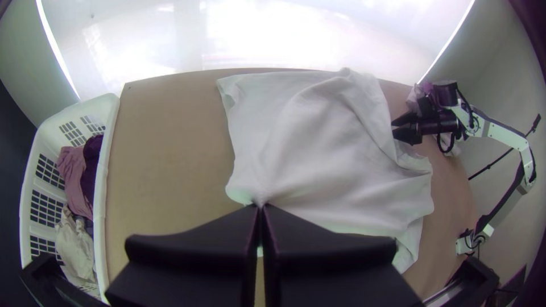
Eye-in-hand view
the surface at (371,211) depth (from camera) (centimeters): 33
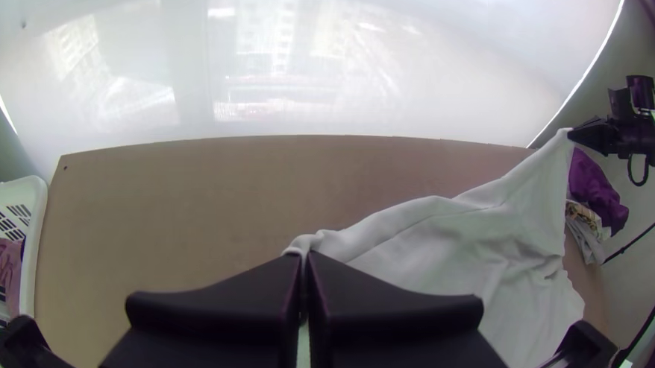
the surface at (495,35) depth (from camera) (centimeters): 46
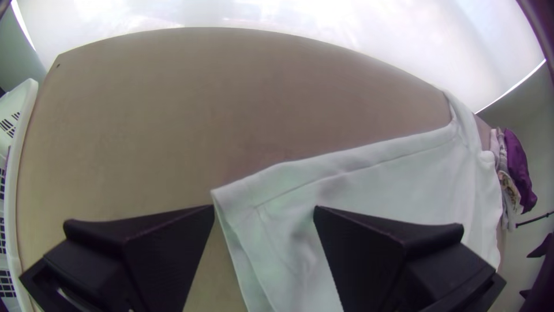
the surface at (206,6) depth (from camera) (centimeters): 17
